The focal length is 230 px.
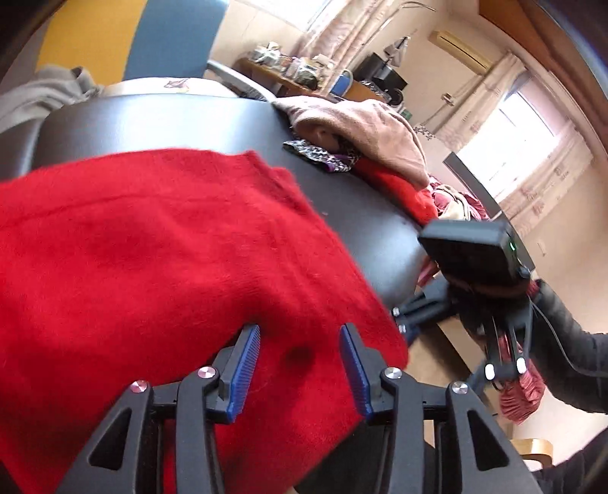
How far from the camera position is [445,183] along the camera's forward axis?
7.212 ft

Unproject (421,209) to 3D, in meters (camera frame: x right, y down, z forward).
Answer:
(0.280, -0.124, 0.473)

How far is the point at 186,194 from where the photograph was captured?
146 mm

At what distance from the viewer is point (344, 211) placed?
32.3 cm

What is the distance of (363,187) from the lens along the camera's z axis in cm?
42.1

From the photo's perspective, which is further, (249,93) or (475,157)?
(475,157)

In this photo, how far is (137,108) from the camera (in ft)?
0.78

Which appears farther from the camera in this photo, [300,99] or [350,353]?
[300,99]

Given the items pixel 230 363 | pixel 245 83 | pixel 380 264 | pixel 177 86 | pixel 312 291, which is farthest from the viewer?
pixel 245 83

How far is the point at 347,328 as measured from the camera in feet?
0.36

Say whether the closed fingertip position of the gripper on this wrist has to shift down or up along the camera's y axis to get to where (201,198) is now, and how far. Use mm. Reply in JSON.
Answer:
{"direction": "up", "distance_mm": 81}

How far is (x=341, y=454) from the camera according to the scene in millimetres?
128

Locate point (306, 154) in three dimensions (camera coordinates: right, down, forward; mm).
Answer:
(13, -187, 370)

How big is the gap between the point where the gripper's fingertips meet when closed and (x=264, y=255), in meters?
0.05

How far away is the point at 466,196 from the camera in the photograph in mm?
1926

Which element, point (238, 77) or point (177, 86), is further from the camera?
point (238, 77)

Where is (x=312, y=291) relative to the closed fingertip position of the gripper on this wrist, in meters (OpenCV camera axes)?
(0.009, -0.017, 0.016)

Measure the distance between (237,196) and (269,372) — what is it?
0.12 m

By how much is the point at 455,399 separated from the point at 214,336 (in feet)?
0.34

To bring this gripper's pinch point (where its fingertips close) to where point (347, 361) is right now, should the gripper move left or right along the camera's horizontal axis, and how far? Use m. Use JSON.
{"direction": "right", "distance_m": 0.022}

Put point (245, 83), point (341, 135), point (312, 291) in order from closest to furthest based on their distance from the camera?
point (312, 291)
point (341, 135)
point (245, 83)

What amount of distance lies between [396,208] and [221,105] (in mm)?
420

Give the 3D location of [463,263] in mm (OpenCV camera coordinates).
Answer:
(127, 0, 150)

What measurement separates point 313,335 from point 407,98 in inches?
122.85

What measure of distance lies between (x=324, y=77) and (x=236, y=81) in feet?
2.65

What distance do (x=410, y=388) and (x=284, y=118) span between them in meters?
0.56

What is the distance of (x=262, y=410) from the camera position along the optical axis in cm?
10.3
